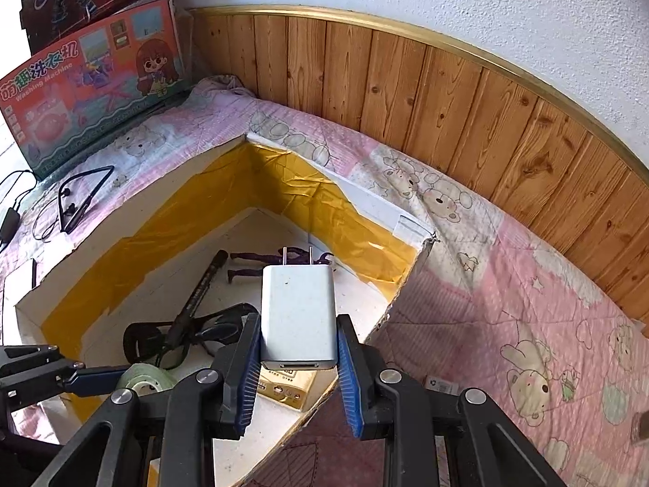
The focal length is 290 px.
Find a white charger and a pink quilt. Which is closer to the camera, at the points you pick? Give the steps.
White charger: at (298, 319), depth ≈ 11.1 cm
Pink quilt: at (532, 305), depth ≈ 29.1 cm
Depths: 11.1 < 29.1
Answer: white charger
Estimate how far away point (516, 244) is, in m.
0.354
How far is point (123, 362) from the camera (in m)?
0.249
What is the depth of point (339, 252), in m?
0.314
